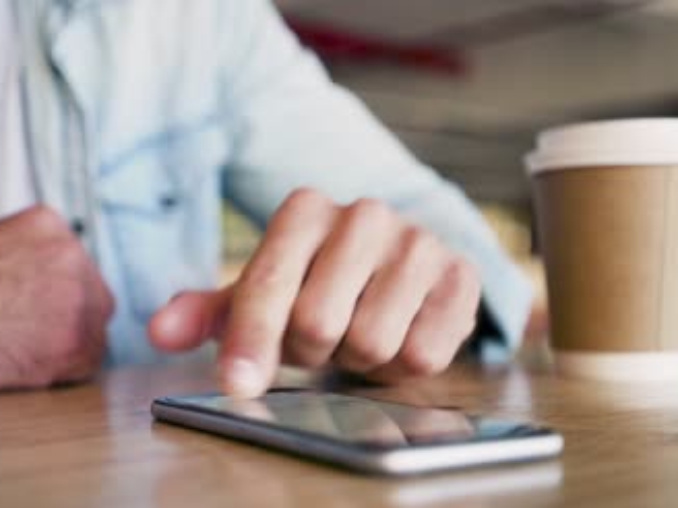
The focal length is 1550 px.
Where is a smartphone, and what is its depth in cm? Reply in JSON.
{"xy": [362, 430], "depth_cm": 50.5}
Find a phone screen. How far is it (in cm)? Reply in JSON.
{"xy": [360, 420], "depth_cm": 52.4}
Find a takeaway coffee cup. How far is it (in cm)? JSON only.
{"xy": [625, 242], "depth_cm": 69.5}
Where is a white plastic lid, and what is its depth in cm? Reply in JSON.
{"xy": [627, 145], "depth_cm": 68.5}
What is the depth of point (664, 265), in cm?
69.6
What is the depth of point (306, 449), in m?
0.497
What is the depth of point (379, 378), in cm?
70.9
